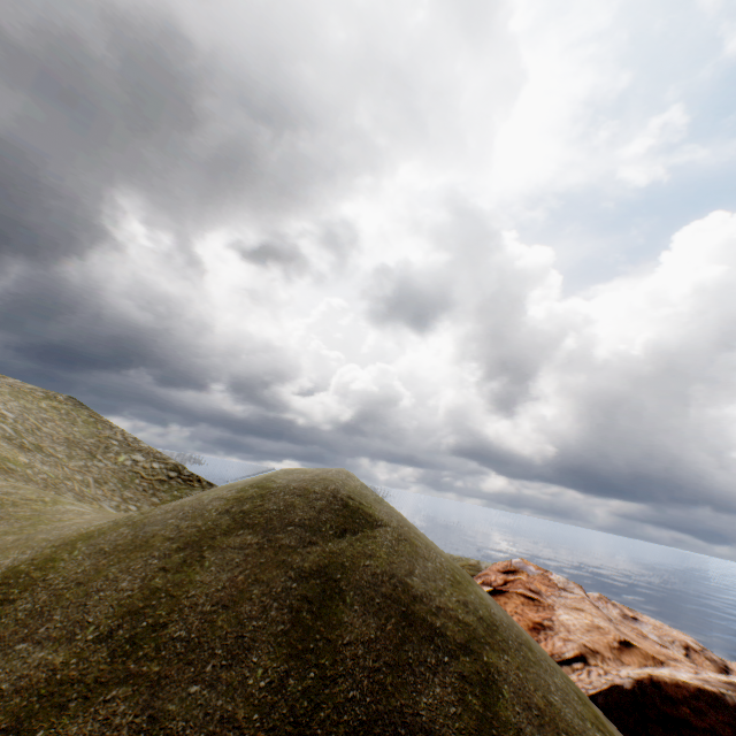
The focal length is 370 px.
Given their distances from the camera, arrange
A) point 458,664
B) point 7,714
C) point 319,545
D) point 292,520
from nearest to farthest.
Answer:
point 7,714 → point 458,664 → point 319,545 → point 292,520

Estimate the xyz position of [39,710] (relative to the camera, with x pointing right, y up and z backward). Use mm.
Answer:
(-4464, -4652, -5004)

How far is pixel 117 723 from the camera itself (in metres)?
4.91

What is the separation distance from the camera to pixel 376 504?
10906mm

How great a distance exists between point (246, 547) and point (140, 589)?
1.98 m

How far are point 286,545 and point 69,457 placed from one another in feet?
91.9

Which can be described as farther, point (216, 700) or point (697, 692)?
point (697, 692)

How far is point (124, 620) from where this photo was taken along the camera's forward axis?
6.32 meters

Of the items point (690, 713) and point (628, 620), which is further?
point (628, 620)

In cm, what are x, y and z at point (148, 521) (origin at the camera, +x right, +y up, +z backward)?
(-540, -379, -908)

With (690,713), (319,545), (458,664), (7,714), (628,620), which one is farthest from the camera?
(628,620)

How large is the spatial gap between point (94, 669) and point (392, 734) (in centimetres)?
452

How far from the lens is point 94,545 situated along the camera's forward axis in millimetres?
8234

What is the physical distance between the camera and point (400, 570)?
8039 millimetres

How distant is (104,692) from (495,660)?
6.45 metres

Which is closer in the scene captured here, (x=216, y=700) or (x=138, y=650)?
(x=216, y=700)

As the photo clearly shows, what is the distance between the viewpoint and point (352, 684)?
5715 mm

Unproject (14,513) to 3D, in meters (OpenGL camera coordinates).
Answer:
(-11.38, -4.68, -11.84)

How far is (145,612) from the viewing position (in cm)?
647

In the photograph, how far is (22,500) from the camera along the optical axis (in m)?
13.1

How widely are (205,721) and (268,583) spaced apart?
2.24 meters

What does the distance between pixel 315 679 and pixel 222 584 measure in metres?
2.50

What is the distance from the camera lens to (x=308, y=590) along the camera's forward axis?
23.4ft
